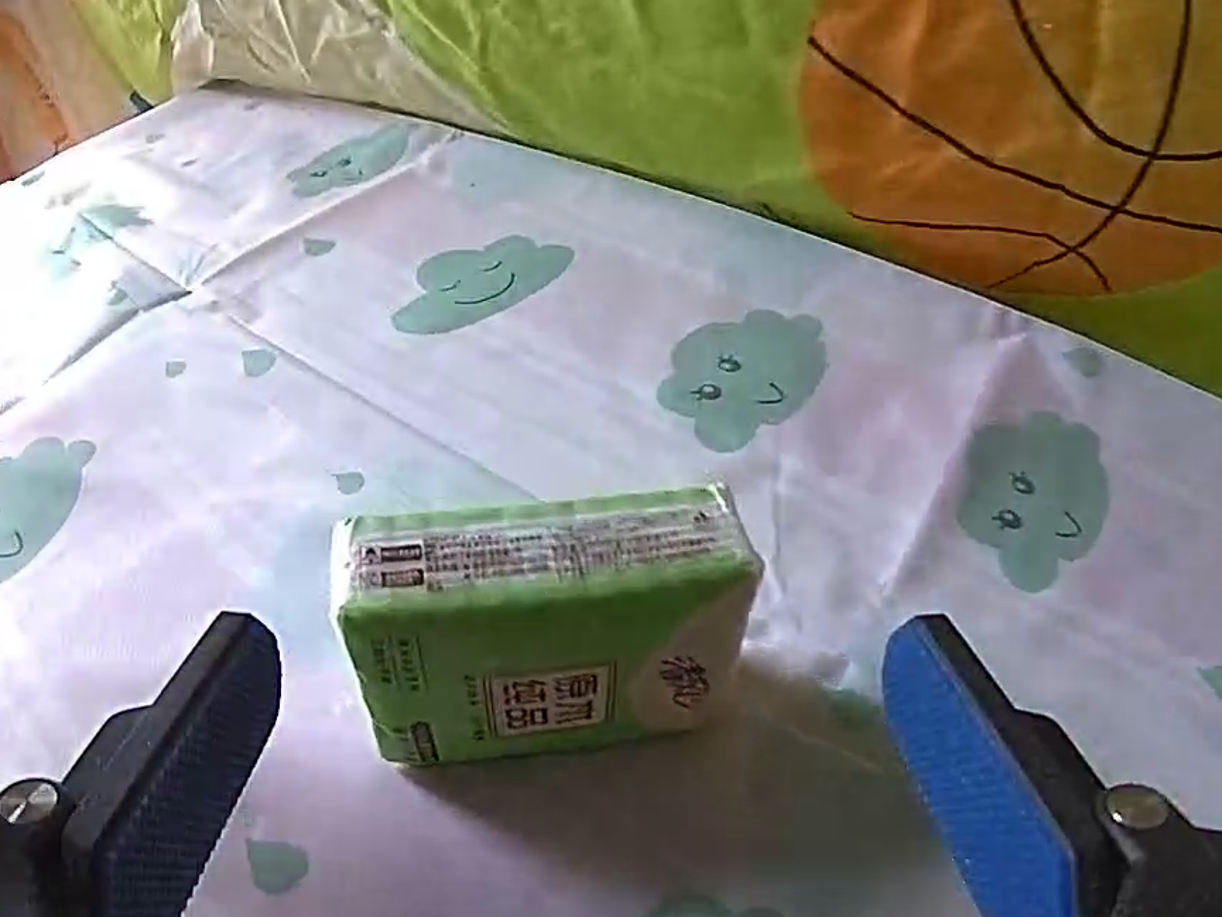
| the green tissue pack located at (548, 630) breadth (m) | 0.066 |
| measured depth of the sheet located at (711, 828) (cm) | 14.8 |
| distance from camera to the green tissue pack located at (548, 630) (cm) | 13.3 |
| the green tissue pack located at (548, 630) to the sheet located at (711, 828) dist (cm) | 5.6 |
